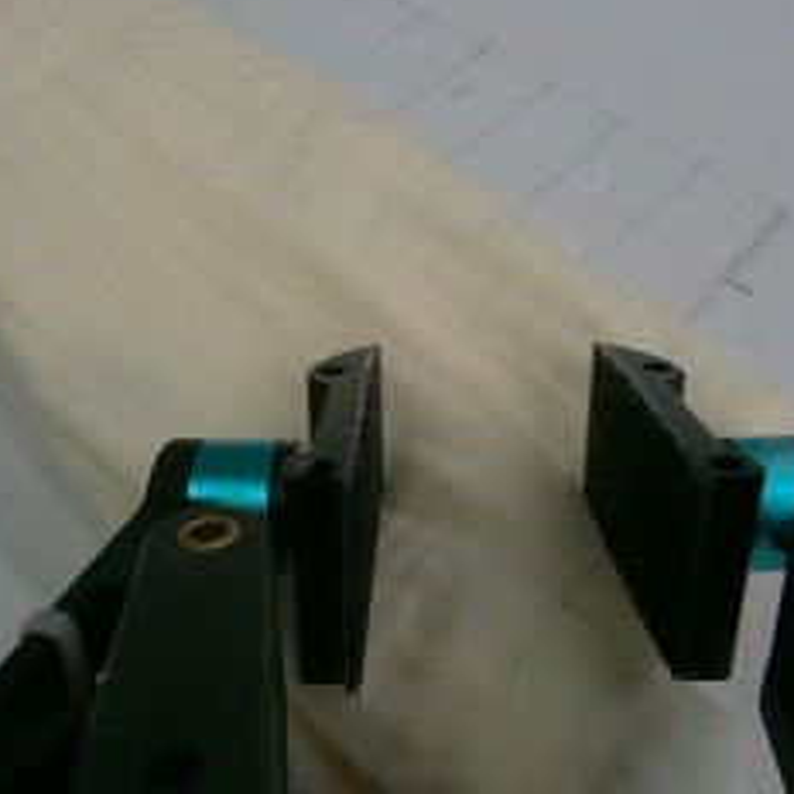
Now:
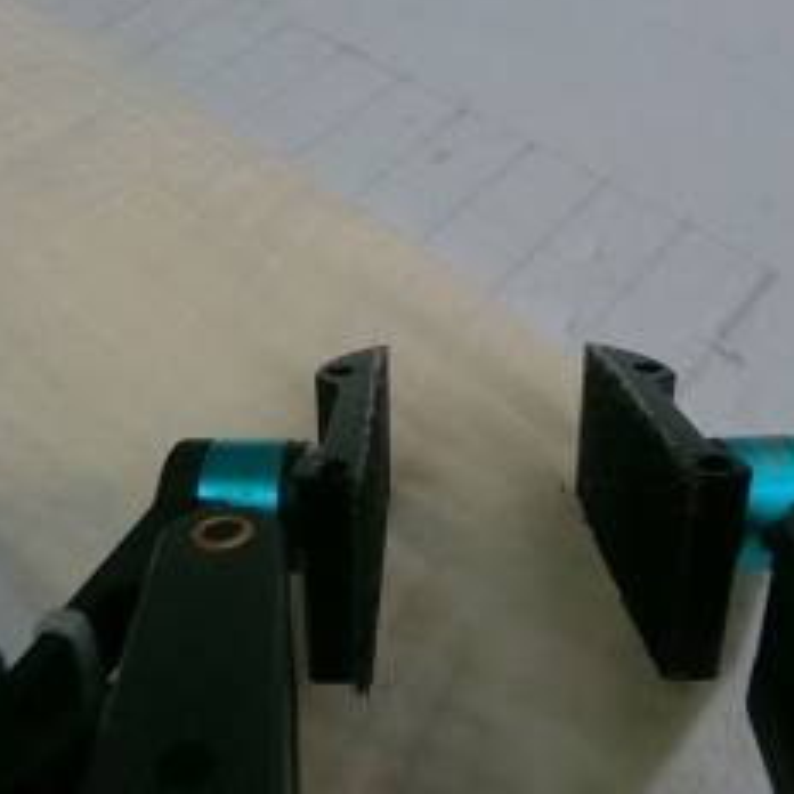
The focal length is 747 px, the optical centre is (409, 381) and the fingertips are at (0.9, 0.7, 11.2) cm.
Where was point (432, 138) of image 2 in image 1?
[453, 73]
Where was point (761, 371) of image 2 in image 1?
[770, 302]
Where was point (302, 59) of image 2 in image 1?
out of view
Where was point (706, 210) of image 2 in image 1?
[720, 153]
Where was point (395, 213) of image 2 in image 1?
[418, 137]
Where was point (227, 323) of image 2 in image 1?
[261, 224]
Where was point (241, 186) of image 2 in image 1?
[275, 96]
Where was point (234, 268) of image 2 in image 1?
[272, 173]
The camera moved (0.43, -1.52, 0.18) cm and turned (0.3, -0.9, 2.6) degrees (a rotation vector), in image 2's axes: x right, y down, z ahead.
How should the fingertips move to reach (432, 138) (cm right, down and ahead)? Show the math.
Same point in image 1: (453, 73)
Lens distortion: small
With the camera's turn undone = (453, 73) rotated by (-0.3, 0.9, -2.6) degrees = (451, 75)
Disparity in y = 75 - 138 = -63 px
Pixels from centre = 75 - 381 = -306 px
Depth = (focal length * move down - pixels from centre * move ahead) / disparity = (747 * (-1.52) - (-306) * 0.18) / (-63) = (-1135.44 - (-55.08)) / (-63) = -1080.36 / (-63) = 17.1 cm
Right of the camera = (x - centre x) * depth / focal length = (432 - 409) * 17.1 / 747 = 0.5 cm
Down from the camera = (y - centre y) * depth / focal length = (138 - 381) * 17.1 / 747 = -5.6 cm
From the fingertips = (right, down, depth) - fingertips = (0.5, -5.6, 17.1) - (0.9, 0.7, 11.2) = (-0.4, -6.3, 5.9) cm
If I closed now, would that point be between the fingertips? no
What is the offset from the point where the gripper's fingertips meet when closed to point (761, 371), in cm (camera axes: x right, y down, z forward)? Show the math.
Same point in image 1: (770, 302)
Lens distortion: small
With the camera's turn undone = (770, 302) rotated by (-0.3, 0.9, -2.6) degrees = (780, 289)
Disparity in y = 289 - 371 = -82 px
Pixels from centre = 289 - 381 = -92 px
Depth = (focal length * move down - pixels from centre * move ahead) / disparity = (747 * (-1.52) - (-92) * 0.18) / (-82) = (-1135.44 - (-16.56)) / (-82) = -1118.88 / (-82) = 13.6 cm
Right of the camera = (x - centre x) * depth / focal length = (761 - 409) * 13.6 / 747 = 6.4 cm
Down from the camera = (y - centre y) * depth / focal length = (371 - 381) * 13.6 / 747 = -0.2 cm
From the fingertips = (right, down, depth) - fingertips = (6.4, -0.2, 13.6) - (0.9, 0.7, 11.2) = (5.5, -0.9, 2.4) cm
If I closed now, would that point be between the fingertips? no
